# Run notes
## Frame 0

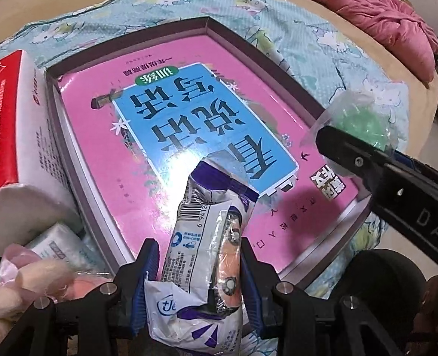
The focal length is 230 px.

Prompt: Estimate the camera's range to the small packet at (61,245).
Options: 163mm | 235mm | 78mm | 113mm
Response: 113mm

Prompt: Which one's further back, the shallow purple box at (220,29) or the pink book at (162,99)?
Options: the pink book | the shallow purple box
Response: the shallow purple box

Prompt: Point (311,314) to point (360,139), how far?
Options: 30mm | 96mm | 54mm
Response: 96mm

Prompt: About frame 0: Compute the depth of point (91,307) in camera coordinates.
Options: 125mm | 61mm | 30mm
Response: 61mm

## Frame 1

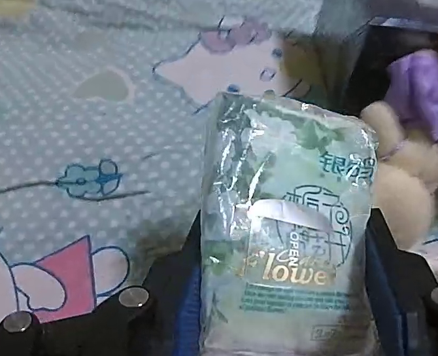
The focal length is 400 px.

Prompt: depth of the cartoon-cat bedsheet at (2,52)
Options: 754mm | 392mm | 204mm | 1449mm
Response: 204mm

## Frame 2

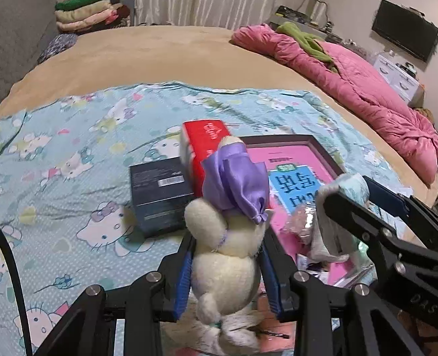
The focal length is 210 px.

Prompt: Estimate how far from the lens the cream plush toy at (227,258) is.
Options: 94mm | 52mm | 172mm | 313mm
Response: 94mm

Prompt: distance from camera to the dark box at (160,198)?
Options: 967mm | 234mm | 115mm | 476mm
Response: 234mm

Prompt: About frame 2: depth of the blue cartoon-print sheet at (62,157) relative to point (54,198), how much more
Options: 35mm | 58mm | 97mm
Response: 58mm

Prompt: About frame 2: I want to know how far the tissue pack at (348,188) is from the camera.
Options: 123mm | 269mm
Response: 123mm

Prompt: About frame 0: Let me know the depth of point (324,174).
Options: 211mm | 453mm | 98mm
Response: 211mm

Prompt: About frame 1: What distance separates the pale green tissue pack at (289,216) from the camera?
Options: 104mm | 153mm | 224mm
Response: 104mm

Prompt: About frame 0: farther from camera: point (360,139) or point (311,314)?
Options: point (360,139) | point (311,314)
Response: point (360,139)

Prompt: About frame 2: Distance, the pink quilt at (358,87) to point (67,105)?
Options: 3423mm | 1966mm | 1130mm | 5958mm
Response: 1130mm

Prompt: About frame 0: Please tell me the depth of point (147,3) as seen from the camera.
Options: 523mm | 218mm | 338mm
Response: 338mm

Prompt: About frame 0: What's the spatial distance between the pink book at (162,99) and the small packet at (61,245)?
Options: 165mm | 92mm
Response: 165mm

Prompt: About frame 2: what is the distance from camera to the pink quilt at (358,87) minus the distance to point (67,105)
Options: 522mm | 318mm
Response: 318mm

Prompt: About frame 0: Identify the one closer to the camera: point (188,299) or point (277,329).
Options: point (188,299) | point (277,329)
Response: point (277,329)

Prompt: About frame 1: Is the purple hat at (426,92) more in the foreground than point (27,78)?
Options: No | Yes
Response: Yes

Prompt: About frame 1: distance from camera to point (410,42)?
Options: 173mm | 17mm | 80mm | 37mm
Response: 173mm

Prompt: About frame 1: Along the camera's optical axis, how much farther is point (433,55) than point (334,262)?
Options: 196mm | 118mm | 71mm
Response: 71mm

